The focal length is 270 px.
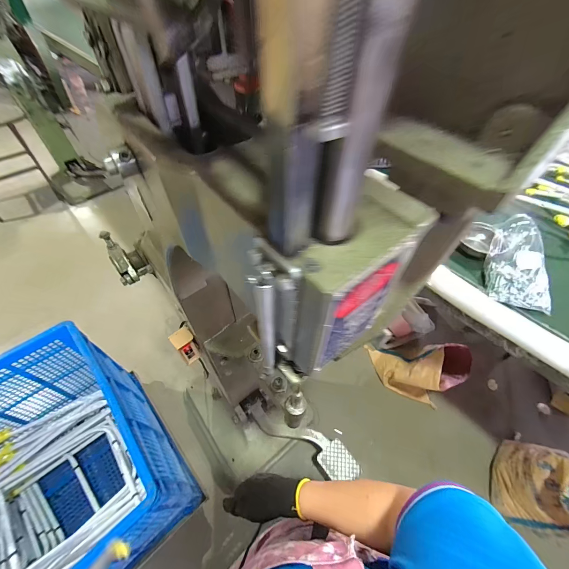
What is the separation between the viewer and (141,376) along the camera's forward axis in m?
1.448

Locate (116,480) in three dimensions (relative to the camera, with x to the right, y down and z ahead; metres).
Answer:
(-0.705, 0.821, 1.125)

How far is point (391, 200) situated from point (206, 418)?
1335 millimetres

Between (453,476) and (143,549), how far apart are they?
50.07 inches

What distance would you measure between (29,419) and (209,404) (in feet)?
2.336

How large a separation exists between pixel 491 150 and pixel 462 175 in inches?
1.41

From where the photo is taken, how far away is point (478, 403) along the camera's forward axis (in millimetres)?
1389

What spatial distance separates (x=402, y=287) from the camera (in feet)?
0.865

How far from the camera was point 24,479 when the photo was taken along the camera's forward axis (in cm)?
104.2

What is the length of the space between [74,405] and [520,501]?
187.2cm

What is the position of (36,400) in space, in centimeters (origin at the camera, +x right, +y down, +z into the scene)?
(-99.6, 46.6, 107.8)

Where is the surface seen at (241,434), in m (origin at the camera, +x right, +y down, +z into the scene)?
(-0.193, 0.675, 1.207)

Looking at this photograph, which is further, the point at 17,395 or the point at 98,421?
the point at 98,421

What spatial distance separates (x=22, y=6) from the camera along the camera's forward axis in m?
1.485

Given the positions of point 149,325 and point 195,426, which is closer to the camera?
point 195,426

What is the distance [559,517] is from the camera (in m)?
0.927

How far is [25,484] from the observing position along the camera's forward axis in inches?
41.06

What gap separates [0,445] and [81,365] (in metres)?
0.456

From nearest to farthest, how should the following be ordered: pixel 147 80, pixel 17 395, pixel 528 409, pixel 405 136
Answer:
pixel 405 136 < pixel 147 80 < pixel 17 395 < pixel 528 409

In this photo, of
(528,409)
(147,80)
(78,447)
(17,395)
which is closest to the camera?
(147,80)

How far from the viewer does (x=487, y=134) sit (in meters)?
0.184

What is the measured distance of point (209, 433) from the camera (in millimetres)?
1210

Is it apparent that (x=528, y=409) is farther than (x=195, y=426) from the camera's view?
Yes
